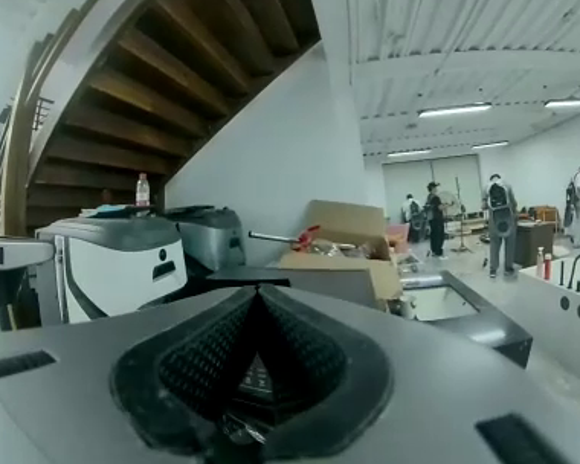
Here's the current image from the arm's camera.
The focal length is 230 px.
[request] depth from camera for the dark wooden staircase near (180, 75)
[reply] 1.10 m
[request] Of the spot at (145, 157) and the spot at (217, 64), is the latter farther from the camera?
[reply] no
[request] Estimate the distance from the camera to the spot at (396, 170).
[reply] 4.59 m
[request] Report the point-to-point distance between the dark wooden staircase near (180, 75) and the spot at (121, 159).
[reply] 0.82 m
[request] Depth reading at the spot at (367, 19)?
[reply] 1.39 m
[request] In this picture, how far from the camera is the spot at (324, 237)?
[reply] 1.67 m
